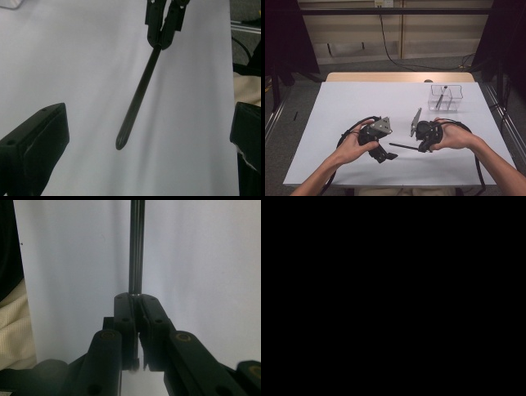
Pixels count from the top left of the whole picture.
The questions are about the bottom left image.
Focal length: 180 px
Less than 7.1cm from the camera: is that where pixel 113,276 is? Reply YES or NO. NO
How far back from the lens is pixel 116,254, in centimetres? approx. 15.9cm
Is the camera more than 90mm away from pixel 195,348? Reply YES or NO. NO
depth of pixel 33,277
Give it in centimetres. approx. 16.3cm
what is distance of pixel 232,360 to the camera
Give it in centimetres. approx. 16.6cm
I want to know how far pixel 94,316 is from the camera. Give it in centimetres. approx. 16.5cm
